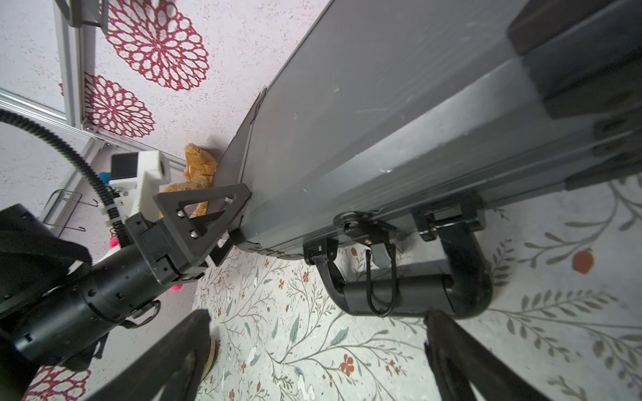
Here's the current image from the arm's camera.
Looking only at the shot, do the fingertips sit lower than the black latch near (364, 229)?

Yes.

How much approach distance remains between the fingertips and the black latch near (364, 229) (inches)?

2.9 in in the pointing direction.

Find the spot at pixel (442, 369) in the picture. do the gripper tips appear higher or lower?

The gripper tips are higher in the picture.

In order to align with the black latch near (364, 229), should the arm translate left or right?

From what I can see, right.

